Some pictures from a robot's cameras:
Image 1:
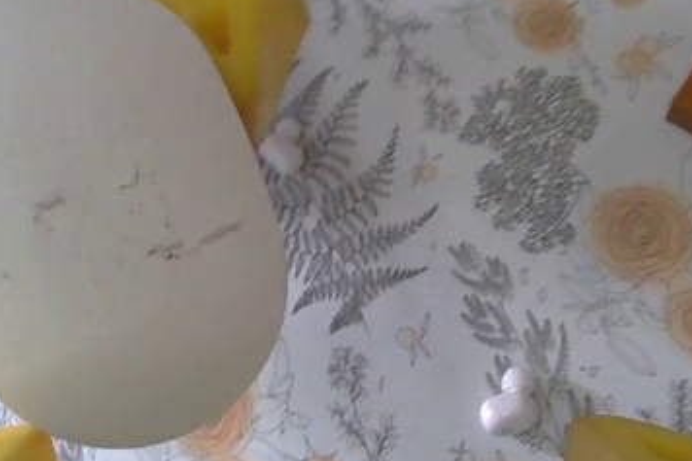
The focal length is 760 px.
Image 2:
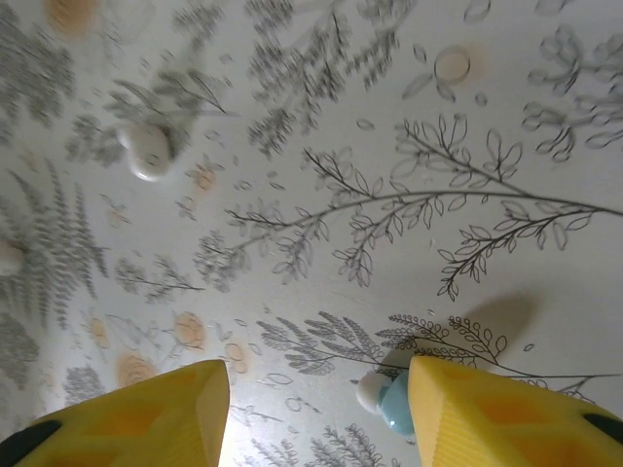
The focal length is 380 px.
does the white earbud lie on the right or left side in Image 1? right
